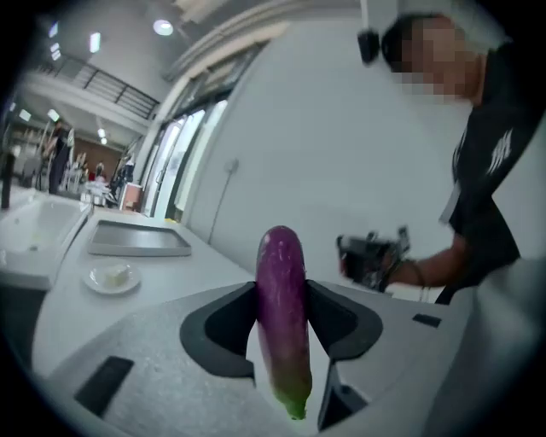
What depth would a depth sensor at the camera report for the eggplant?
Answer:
8.0 cm
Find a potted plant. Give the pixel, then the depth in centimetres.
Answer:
not found
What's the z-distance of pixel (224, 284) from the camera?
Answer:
38.4 cm
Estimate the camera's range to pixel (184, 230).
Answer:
75.6 cm
